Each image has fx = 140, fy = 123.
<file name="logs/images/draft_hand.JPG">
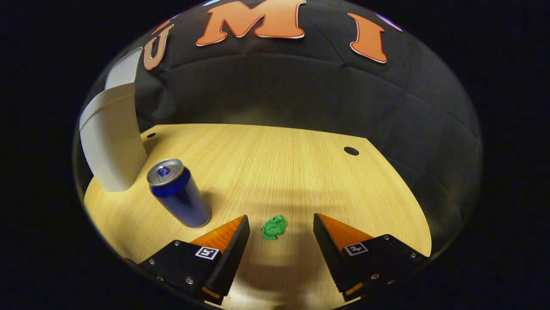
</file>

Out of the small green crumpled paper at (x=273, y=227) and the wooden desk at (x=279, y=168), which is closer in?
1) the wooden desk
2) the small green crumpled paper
2)
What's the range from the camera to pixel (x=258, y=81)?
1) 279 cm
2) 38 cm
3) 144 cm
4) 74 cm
2)
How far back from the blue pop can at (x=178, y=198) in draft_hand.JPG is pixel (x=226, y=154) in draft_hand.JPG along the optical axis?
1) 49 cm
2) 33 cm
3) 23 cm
3)
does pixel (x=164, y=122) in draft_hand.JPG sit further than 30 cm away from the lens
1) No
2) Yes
2)
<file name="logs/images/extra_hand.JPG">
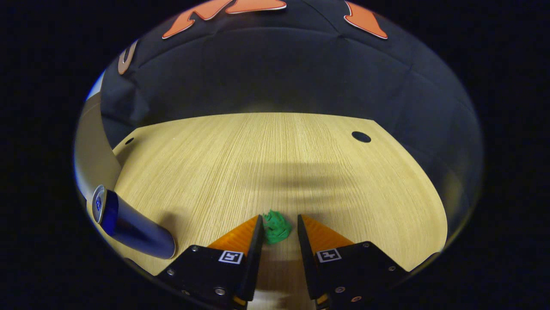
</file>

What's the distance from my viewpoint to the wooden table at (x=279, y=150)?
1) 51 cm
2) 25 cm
2)
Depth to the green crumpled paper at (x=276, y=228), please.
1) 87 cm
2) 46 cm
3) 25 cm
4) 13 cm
4)
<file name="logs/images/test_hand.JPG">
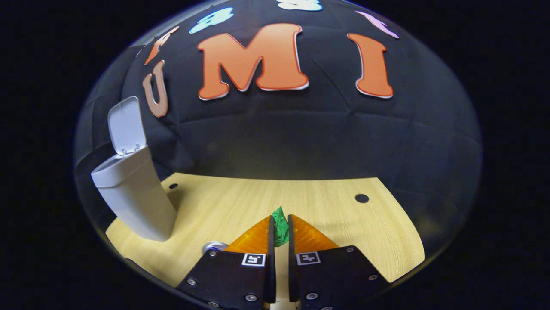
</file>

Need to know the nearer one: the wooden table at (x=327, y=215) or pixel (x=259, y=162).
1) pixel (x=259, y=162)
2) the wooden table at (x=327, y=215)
2)
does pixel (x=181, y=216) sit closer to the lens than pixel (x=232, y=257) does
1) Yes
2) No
2)
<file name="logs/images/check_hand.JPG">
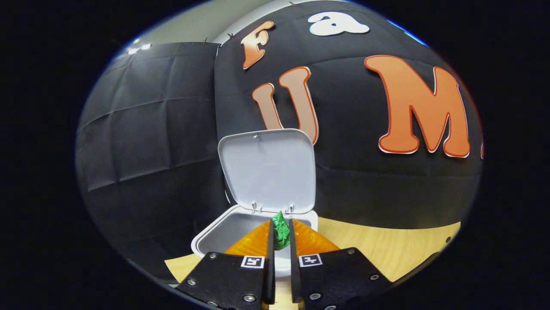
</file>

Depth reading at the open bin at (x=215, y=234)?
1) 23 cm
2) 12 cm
1)
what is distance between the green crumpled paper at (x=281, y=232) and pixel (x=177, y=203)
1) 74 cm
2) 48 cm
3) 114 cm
1)
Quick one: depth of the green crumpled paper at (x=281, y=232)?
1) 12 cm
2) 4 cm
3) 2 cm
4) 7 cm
1)
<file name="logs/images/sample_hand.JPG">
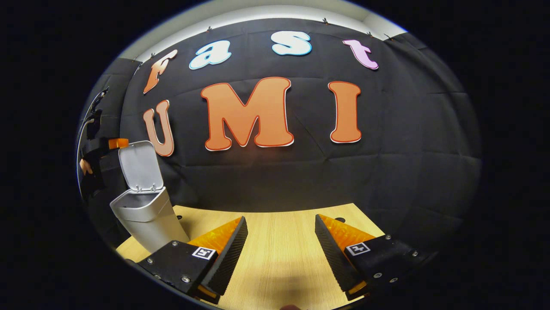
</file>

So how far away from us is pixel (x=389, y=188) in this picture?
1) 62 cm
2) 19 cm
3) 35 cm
1)
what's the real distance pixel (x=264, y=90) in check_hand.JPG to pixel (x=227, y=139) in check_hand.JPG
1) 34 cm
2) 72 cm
1)
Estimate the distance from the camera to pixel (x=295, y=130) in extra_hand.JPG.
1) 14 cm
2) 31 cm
2)
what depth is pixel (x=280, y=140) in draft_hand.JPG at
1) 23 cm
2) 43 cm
2)
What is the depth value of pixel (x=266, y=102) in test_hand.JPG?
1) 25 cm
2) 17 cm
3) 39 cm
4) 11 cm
3)
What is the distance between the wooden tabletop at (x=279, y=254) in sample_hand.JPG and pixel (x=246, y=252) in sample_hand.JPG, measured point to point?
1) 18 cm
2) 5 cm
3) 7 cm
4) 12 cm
4)
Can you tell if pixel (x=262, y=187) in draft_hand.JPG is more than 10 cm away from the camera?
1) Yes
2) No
1)
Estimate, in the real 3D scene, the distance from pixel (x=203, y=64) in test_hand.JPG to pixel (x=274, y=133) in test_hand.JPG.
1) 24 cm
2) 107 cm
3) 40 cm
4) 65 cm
3)
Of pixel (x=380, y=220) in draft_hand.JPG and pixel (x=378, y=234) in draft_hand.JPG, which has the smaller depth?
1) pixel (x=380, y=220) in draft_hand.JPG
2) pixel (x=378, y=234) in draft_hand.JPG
2)
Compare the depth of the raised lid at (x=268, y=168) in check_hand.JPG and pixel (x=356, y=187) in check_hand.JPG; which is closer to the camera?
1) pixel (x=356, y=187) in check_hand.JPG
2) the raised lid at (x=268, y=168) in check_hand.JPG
2)
